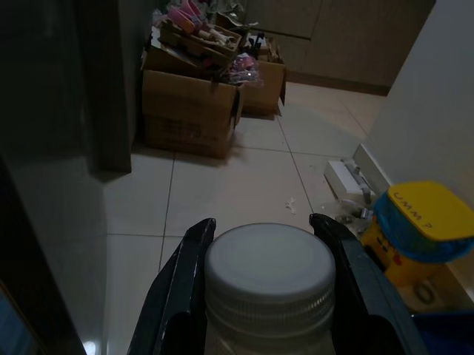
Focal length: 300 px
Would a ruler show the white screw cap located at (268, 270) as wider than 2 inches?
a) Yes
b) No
b) No
